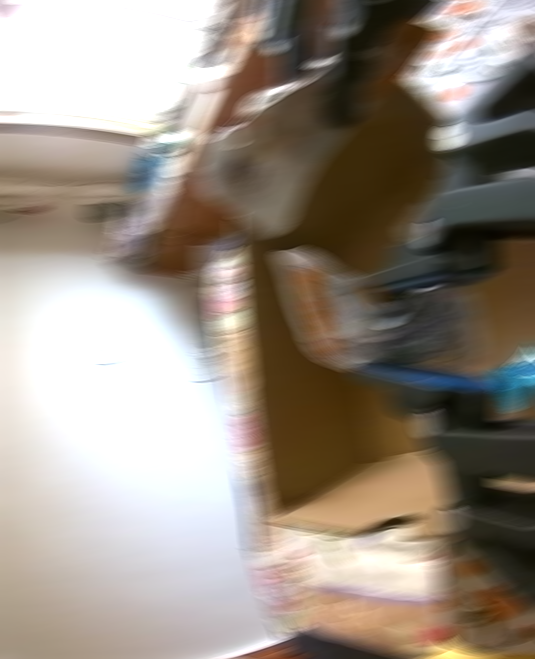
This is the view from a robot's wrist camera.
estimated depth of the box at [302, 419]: 278 millimetres
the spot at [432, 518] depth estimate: 128 millimetres
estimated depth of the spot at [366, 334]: 111 millimetres
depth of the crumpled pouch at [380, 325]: 104 millimetres
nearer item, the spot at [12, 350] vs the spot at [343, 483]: the spot at [343, 483]
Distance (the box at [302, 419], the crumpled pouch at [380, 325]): 193 millimetres
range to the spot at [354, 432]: 300 millimetres
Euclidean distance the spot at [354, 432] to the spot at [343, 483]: 59 millimetres
